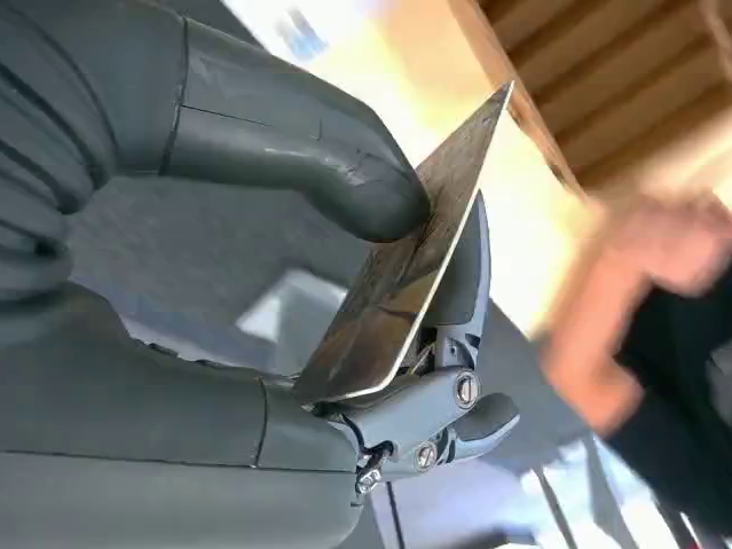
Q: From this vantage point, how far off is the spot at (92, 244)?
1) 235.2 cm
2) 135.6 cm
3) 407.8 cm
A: 2) 135.6 cm
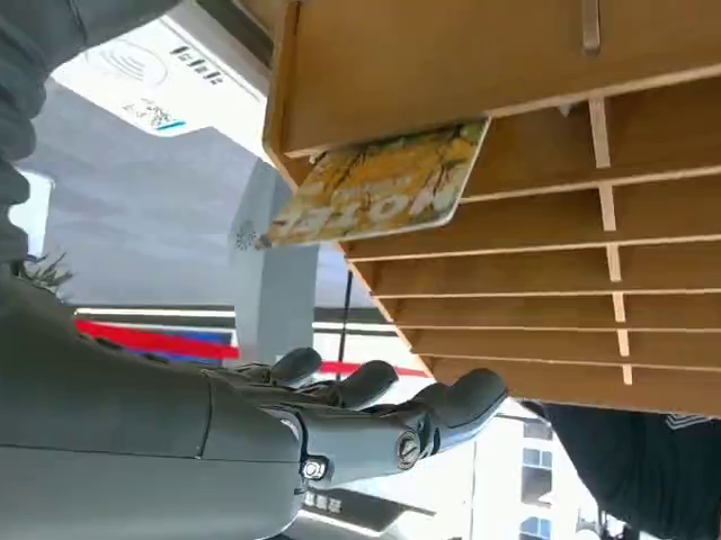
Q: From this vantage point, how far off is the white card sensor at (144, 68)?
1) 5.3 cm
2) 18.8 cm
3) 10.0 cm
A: 2) 18.8 cm
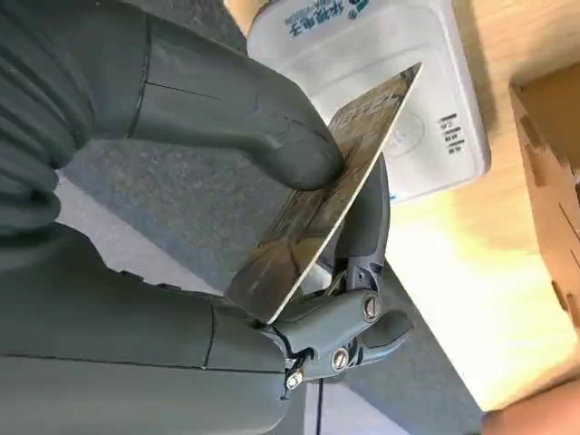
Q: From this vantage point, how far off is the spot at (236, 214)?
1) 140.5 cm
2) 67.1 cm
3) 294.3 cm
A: 1) 140.5 cm
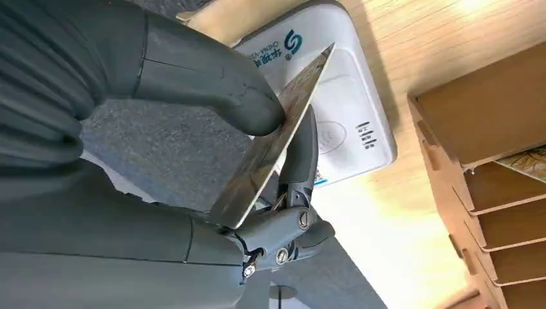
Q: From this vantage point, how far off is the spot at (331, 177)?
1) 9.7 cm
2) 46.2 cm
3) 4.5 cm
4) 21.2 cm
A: 4) 21.2 cm
